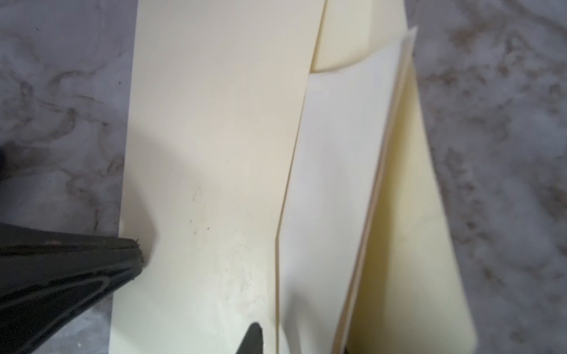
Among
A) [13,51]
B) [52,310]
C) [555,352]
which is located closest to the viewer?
[555,352]

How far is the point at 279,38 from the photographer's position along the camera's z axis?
11.4cm

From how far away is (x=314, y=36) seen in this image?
110mm

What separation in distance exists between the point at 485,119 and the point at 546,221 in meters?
0.038

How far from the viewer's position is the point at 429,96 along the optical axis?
9.9 cm

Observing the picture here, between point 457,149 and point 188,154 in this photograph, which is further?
point 188,154

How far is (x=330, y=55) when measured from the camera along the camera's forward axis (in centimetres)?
10.6

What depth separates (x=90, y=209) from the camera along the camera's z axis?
0.458 feet

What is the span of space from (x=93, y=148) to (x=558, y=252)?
0.200 metres

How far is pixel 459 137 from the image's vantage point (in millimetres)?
95

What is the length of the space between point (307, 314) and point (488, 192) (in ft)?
0.250

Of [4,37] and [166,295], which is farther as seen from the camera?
[4,37]

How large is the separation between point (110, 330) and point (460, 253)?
0.530 ft

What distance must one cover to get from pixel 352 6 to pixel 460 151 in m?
0.066

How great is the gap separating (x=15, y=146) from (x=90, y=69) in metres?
0.063

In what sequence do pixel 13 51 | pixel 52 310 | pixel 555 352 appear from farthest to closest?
pixel 13 51, pixel 52 310, pixel 555 352

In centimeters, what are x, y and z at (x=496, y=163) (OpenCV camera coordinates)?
(7.5, -0.4, 9.2)

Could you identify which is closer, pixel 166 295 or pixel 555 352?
pixel 555 352

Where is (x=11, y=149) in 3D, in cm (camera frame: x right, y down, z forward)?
(-15.3, -1.4, 15.6)

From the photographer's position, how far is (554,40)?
0.089m

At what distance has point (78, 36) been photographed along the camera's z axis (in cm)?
14.5

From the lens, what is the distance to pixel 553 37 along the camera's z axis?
0.089 metres

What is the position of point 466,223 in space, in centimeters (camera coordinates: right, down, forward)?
(6.6, 1.6, 9.4)
